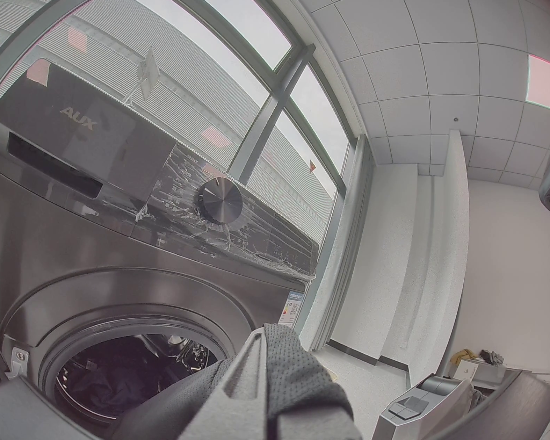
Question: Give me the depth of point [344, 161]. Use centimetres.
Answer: 234.6 cm

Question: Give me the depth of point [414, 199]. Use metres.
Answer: 2.186 m

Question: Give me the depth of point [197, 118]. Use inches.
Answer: 36.2 in

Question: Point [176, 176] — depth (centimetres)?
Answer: 18.7 cm

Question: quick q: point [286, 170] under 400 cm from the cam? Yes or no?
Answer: yes

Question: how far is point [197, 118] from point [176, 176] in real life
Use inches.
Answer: 38.0 in

